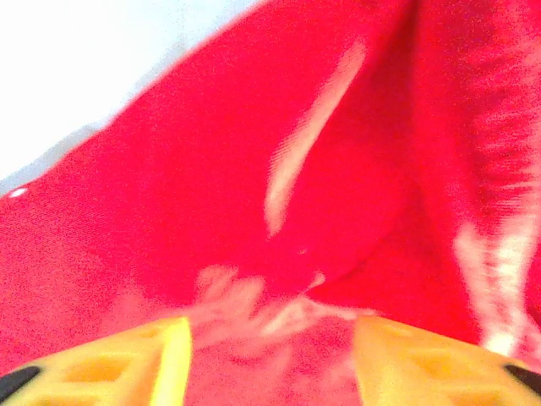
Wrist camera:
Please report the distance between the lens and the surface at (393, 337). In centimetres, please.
7.5

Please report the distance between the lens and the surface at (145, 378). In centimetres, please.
6.2

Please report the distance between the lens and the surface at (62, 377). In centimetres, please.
6.1

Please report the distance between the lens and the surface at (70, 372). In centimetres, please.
6.3

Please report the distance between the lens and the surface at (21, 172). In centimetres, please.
13.1

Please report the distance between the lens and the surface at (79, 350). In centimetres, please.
7.0

